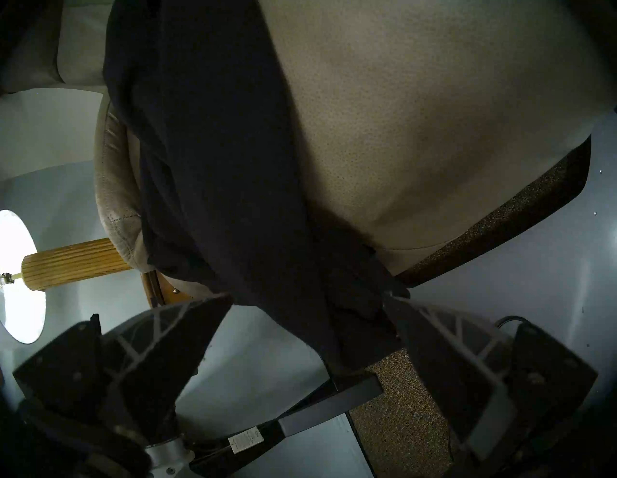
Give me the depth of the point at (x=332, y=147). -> 12 centimeters.
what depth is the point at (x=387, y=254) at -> 22 centimeters.
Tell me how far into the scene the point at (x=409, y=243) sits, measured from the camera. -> 20 centimeters.
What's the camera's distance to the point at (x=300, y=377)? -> 107 centimeters.
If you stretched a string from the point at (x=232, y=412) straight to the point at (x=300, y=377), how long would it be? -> 34 centimeters.
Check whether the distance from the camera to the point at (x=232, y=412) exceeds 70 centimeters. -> Yes.
